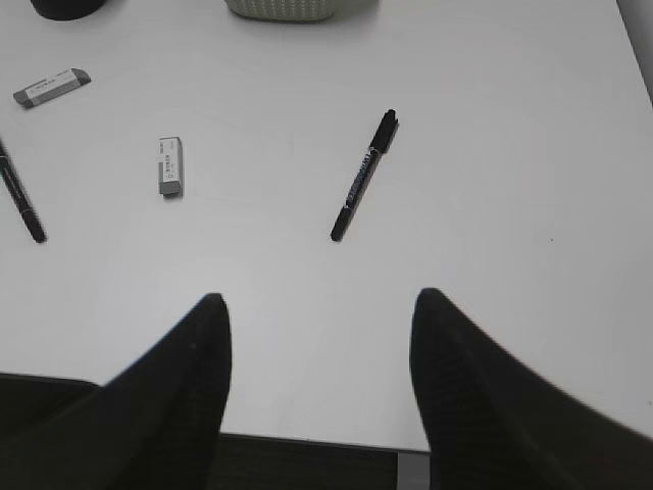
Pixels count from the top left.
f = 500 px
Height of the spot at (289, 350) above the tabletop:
0 inches
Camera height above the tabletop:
13 inches
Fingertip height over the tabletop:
8 inches
